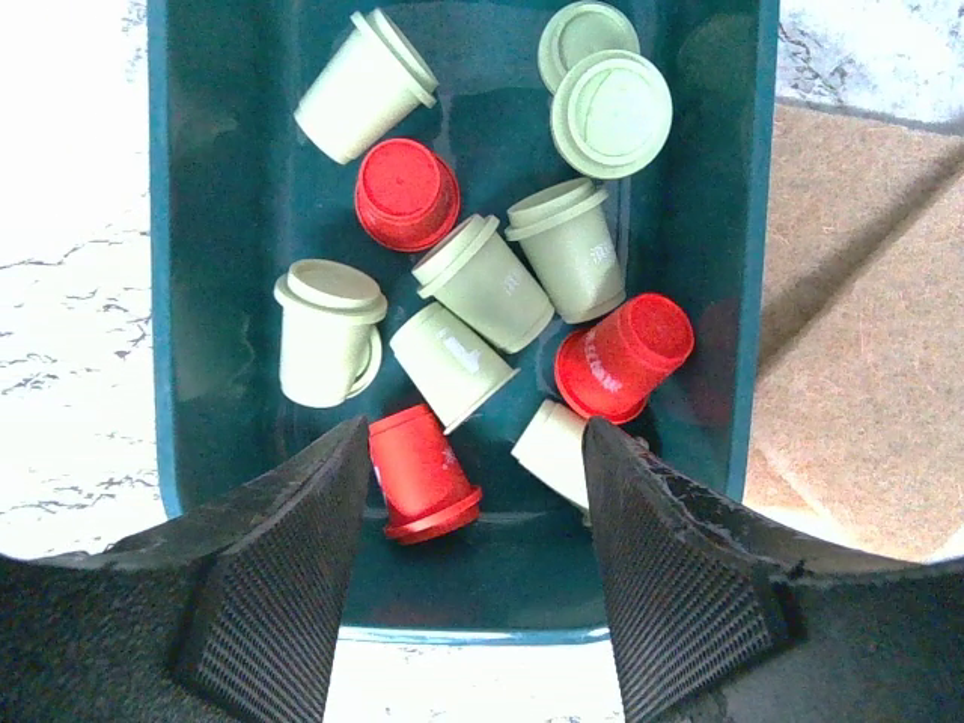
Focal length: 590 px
In the photo, the dark teal storage basket @ x=249, y=199 is found to the left of the gripper.
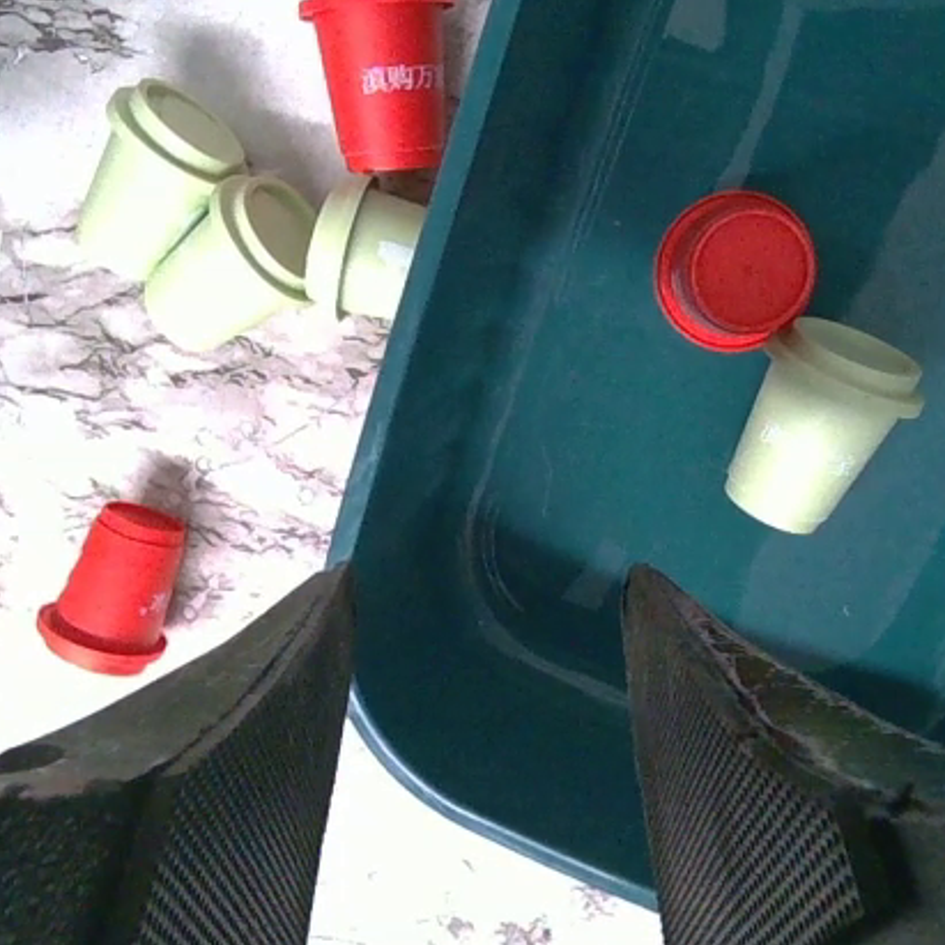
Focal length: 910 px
In the photo, the red pod @ x=106, y=619 is found to the left of the gripper.
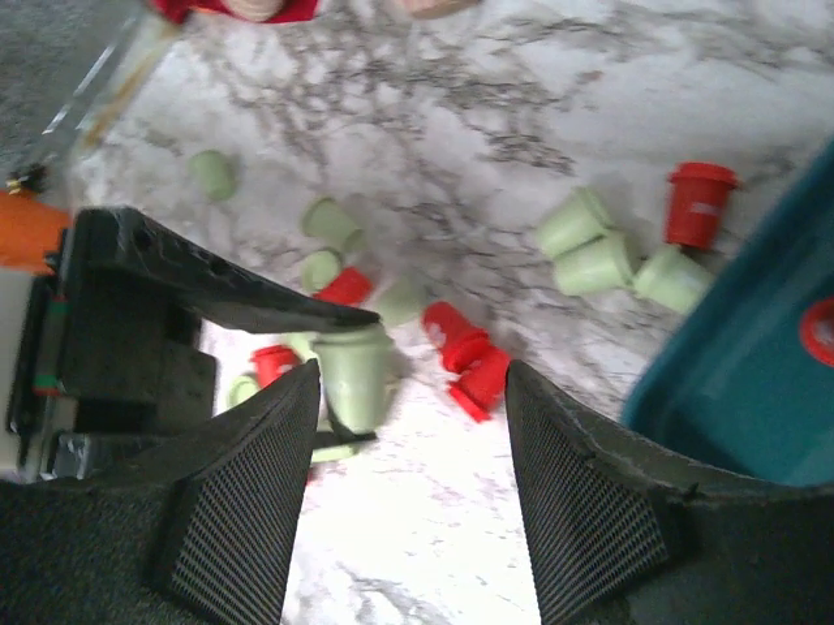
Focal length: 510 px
In the photo, the green capsule @ x=213, y=172 is found to the left of the gripper.
